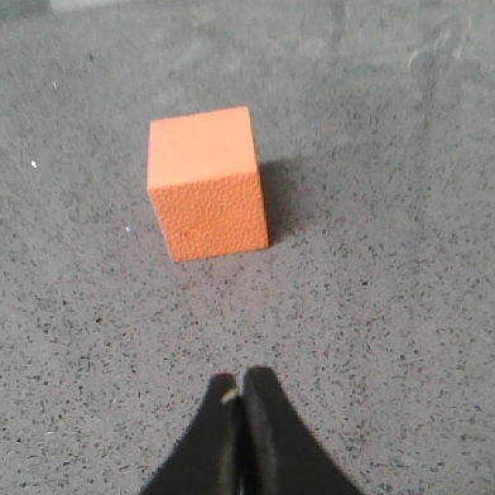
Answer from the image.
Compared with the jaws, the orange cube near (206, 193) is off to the left.
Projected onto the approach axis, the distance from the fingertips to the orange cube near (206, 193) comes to 223 mm.
